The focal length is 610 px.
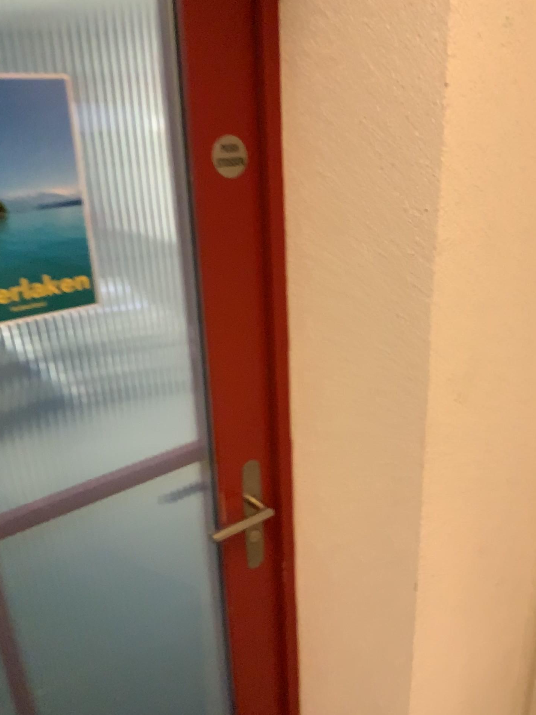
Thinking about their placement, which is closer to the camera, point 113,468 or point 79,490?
point 79,490

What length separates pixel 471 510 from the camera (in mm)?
969

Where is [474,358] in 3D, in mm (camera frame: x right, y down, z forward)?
(288, 2, 848)

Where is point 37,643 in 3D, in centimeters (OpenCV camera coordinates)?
(-40, 49, 105)

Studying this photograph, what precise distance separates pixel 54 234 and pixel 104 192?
1.23m

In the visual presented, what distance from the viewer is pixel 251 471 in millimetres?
1111

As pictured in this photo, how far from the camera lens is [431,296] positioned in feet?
2.45

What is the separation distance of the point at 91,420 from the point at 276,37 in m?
1.76

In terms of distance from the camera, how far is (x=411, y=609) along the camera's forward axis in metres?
0.94

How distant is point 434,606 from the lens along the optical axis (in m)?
0.98

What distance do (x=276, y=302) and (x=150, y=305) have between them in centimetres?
113

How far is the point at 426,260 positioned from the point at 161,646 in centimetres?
85

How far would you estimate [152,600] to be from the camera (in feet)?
3.66

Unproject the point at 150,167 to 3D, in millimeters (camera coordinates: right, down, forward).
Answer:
(-378, -610, 1938)

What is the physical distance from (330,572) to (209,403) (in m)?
0.39

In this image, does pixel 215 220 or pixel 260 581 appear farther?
pixel 260 581

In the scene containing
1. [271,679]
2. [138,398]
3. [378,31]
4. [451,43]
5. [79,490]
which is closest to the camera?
[451,43]

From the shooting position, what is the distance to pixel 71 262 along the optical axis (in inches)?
32.2

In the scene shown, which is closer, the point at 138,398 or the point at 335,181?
the point at 335,181

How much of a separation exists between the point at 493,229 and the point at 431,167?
162mm

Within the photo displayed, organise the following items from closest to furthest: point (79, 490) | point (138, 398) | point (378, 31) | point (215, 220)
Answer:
point (378, 31)
point (215, 220)
point (79, 490)
point (138, 398)

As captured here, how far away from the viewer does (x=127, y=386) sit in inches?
87.9

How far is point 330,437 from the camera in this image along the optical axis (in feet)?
3.30
